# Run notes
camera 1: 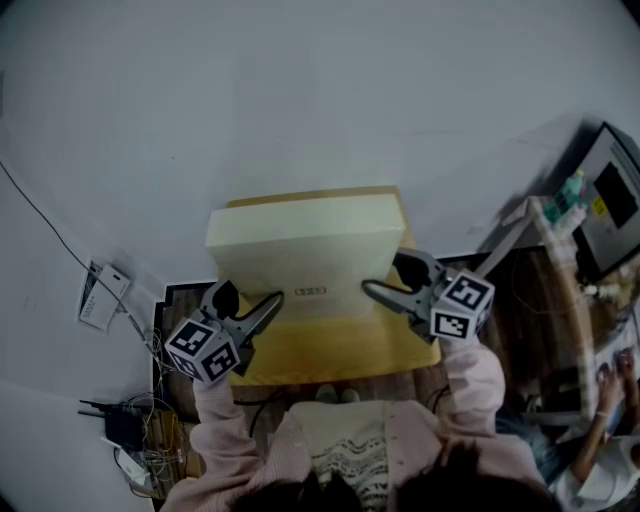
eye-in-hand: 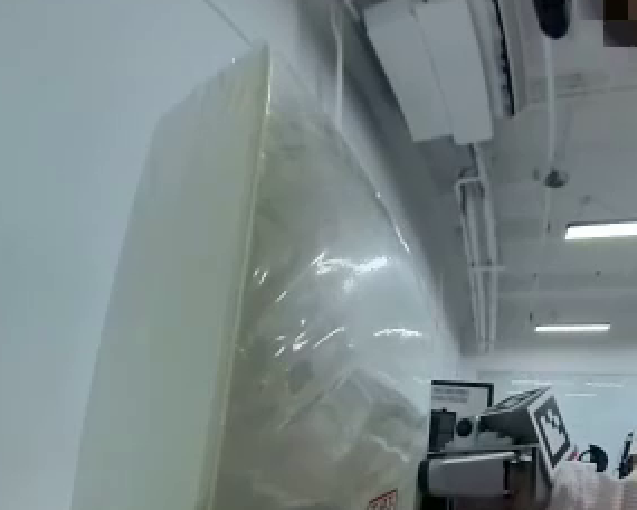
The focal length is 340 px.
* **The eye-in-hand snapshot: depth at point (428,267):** 3421 mm.
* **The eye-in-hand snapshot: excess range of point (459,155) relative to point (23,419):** 3023 mm.
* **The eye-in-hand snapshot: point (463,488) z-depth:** 209 mm.
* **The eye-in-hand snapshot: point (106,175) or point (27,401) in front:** Point (27,401).
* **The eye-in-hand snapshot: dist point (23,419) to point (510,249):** 5911 mm.
